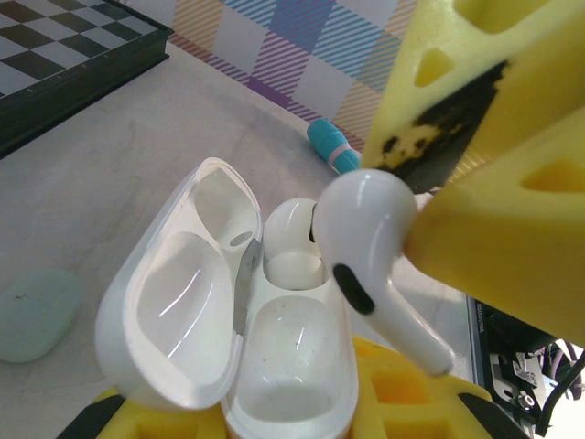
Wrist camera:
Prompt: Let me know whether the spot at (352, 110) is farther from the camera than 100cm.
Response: no

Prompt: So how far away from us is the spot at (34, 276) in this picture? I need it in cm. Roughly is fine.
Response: 23

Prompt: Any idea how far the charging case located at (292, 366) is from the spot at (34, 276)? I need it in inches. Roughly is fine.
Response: 9

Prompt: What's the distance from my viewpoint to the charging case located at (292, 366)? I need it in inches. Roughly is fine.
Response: 2

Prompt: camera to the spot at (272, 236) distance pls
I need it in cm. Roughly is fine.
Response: 7

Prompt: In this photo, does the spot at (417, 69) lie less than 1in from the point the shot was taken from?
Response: no

